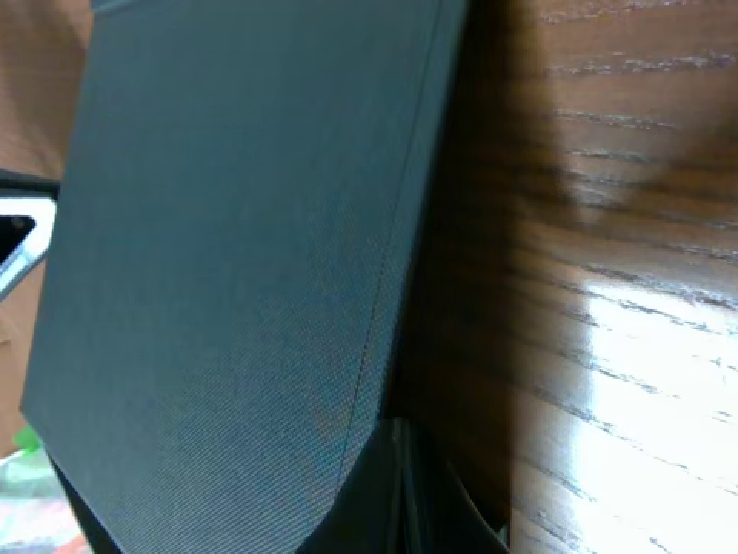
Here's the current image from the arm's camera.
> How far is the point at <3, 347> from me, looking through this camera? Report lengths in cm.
91.5 centimetres
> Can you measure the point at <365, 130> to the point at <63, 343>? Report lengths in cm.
16.4 centimetres
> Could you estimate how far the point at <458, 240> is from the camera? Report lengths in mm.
127 millimetres
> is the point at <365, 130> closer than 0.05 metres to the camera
no
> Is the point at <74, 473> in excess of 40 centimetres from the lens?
no
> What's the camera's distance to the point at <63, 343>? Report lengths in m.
0.205 metres
